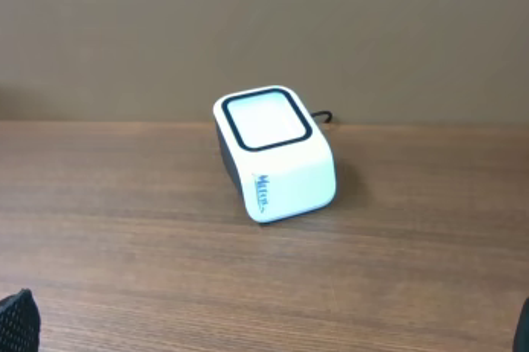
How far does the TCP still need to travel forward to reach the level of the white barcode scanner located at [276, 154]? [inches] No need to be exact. approx. 13 in
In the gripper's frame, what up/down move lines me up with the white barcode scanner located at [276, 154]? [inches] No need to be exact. 5 in down
